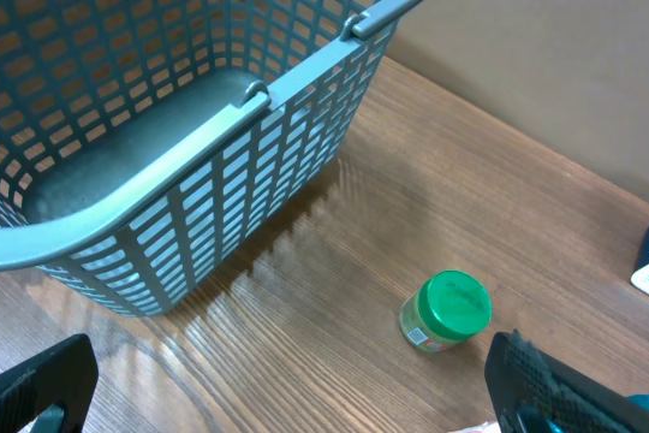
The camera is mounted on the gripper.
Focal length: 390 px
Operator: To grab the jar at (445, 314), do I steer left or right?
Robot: right
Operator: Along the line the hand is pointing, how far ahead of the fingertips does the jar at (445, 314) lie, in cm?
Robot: 22.2 centimeters
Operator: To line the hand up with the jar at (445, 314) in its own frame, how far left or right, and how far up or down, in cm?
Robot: 14.5 centimeters to the right; 17.4 centimeters down
